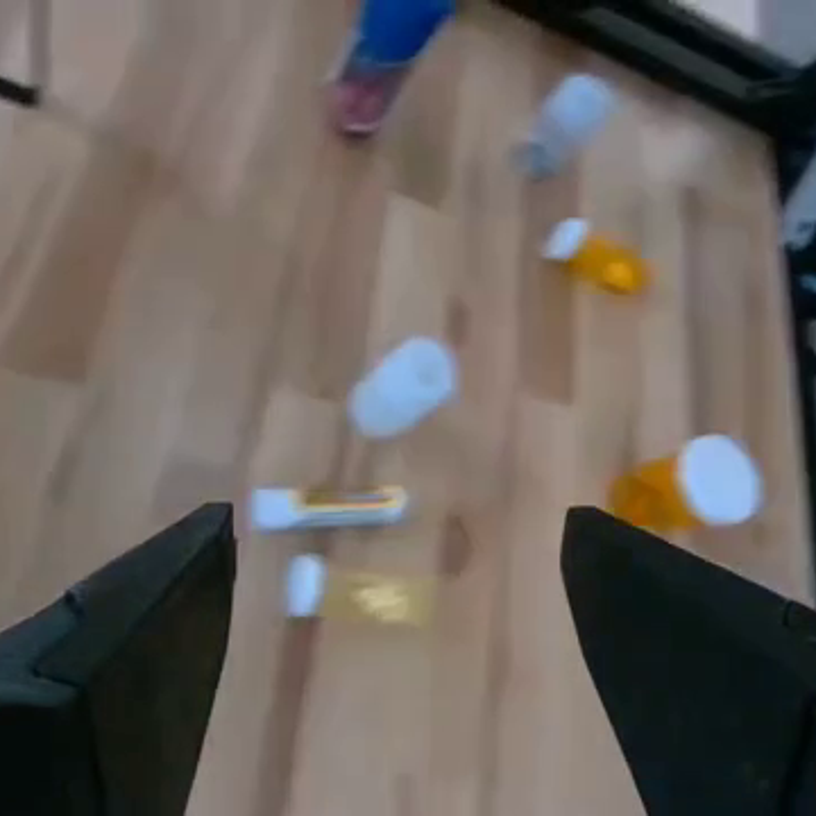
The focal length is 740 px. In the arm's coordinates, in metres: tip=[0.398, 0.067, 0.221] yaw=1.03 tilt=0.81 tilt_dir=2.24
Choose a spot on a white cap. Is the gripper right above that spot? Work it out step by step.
White cap: pixel (717, 472)
Where the gripper would land: (182, 659)
Error right in the image ≈ 0.251 m
Error up in the image ≈ 0.090 m
Image right, in the arm's axes = (cos(yaw), sin(yaw)) = (cos(1.03), sin(1.03)) = (0.515, 0.857)
Image up, in the arm's axes = (-sin(yaw), cos(yaw)) = (-0.857, 0.515)
Move = error right × image right + error up × image up = 0.251 × (0.515, 0.857) + 0.090 × (-0.857, 0.515) = (0.052, 0.261) m
Goal = tip + move = (0.398, 0.067) + (0.052, 0.261) = (0.450, 0.328) m
Length of the move = √(0.052² + 0.261²) = 0.266 m
Lined up (within 0.02 m)? 0.266 ≥ 0.02, so no
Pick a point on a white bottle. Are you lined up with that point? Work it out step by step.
White bottle: pixel (581, 100)
Where the gripper would land: (182, 659)
Error right in the image ≈ 0.200 m
Error up in the image ≈ 0.317 m
Image right, in the arm's axes = (cos(yaw), sin(yaw)) = (cos(1.03), sin(1.03)) = (0.515, 0.857)
Image up, in the arm's axes = (-sin(yaw), cos(yaw)) = (-0.857, 0.515)
Move = error right × image right + error up × image up = 0.200 × (0.515, 0.857) + 0.317 × (-0.857, 0.515) = (-0.169, 0.335) m
Goal = tip + move = (0.398, 0.067) + (-0.169, 0.335) = (0.229, 0.402) m
Length of the move = √((-0.169)² + 0.335²) = 0.375 m
Lined up (within 0.02 m)? 0.375 ≥ 0.02, so no
